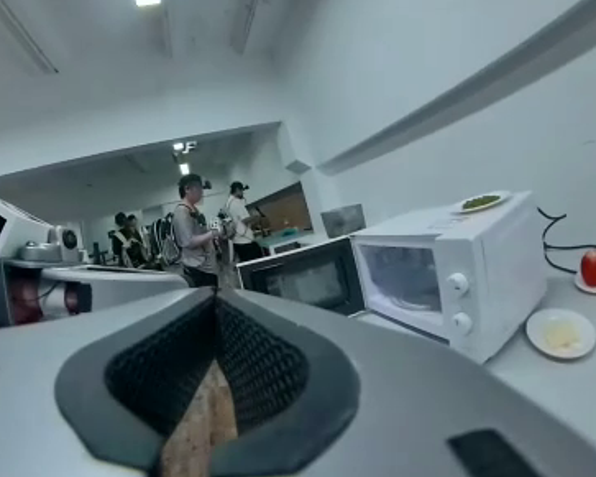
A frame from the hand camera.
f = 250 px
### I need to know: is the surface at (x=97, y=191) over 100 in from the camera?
Yes.

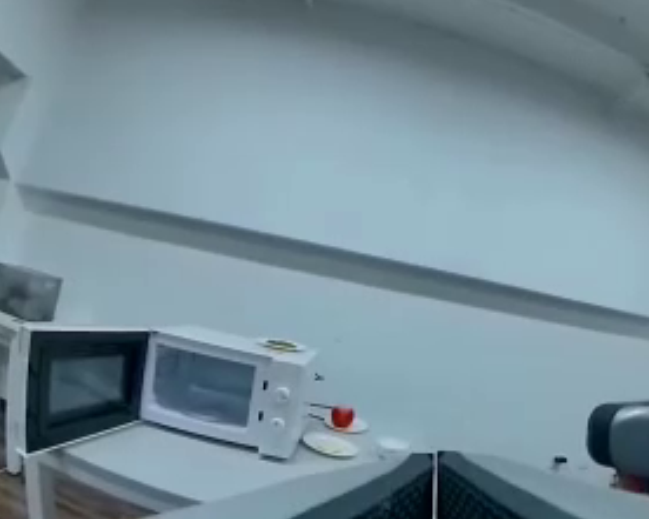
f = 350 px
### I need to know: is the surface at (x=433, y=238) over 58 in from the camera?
Yes.

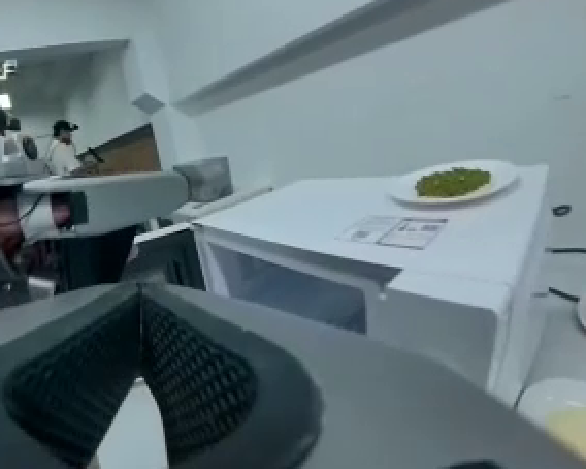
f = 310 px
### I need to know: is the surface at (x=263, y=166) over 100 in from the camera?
No.

